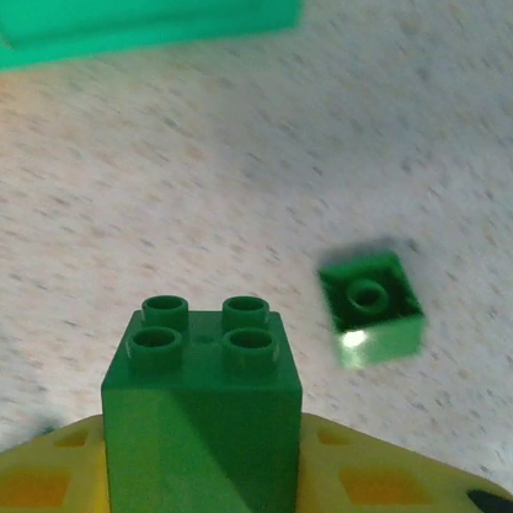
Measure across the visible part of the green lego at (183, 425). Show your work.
Real size ≈ 3.1 cm
Endpoints: (105, 425), (299, 425)
Size in the image = 299 − 105 = 194 px
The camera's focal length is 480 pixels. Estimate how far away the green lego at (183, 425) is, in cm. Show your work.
Depth = focal length × real size / size in the image = 480 × 3.1 / 194 = 7.7 cm
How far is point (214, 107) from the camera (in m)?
0.200
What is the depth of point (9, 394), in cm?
22.6
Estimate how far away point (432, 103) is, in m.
0.189
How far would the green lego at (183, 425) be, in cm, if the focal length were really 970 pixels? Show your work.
Depth = focal length × real size / size in the image = 970 × 3.1 / 194 = 15.5 cm
